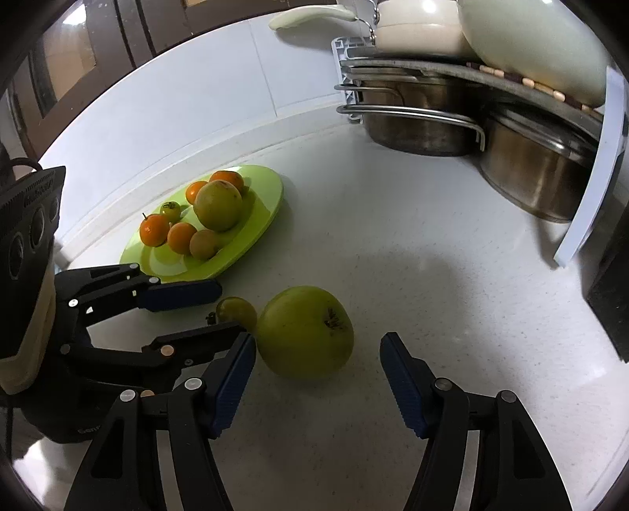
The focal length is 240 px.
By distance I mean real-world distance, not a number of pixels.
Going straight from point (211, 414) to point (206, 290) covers 10.0 centimeters.
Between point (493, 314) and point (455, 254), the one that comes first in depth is point (493, 314).
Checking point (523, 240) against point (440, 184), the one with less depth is point (523, 240).
